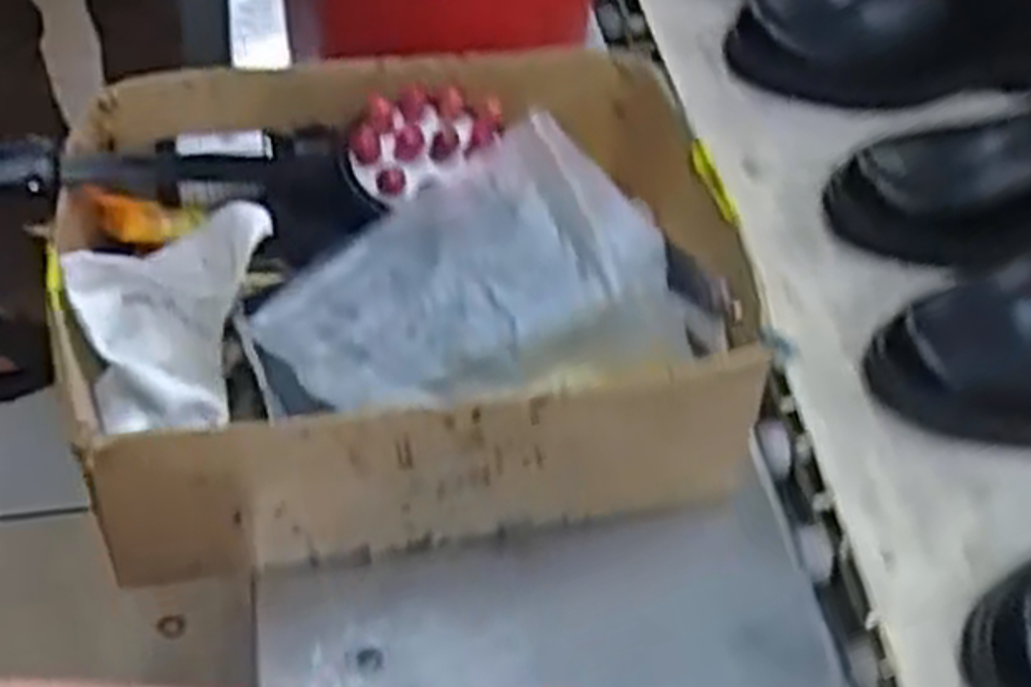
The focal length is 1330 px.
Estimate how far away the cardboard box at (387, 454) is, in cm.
58.0
